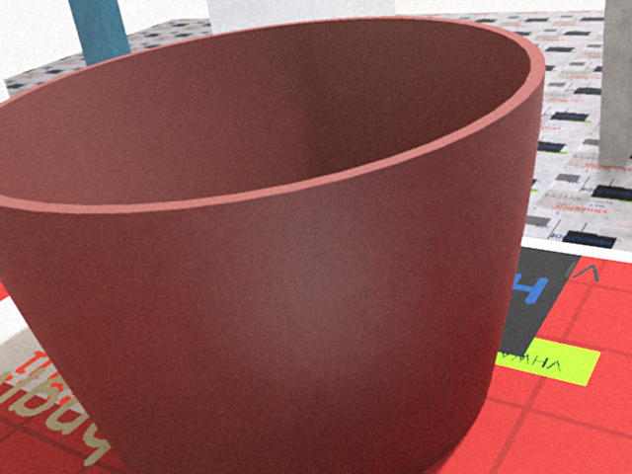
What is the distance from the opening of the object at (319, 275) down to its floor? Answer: About 5.3 inches
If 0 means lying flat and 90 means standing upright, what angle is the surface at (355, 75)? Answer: About 83°
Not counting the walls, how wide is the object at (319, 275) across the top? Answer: About 8.4 inches
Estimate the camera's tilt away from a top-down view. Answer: About 63°
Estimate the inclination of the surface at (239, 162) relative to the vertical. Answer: About 10°
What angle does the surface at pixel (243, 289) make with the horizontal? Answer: About 83°
